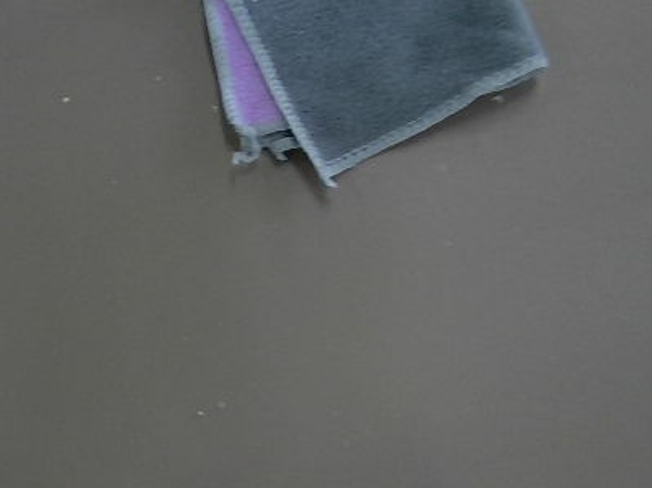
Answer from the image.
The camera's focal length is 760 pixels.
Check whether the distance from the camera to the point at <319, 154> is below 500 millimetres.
yes
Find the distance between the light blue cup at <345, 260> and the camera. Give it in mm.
This image doesn't seem to have a light blue cup in it.
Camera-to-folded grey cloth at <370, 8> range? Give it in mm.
323 millimetres.
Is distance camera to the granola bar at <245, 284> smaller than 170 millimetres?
This image doesn't seem to have a granola bar in it.
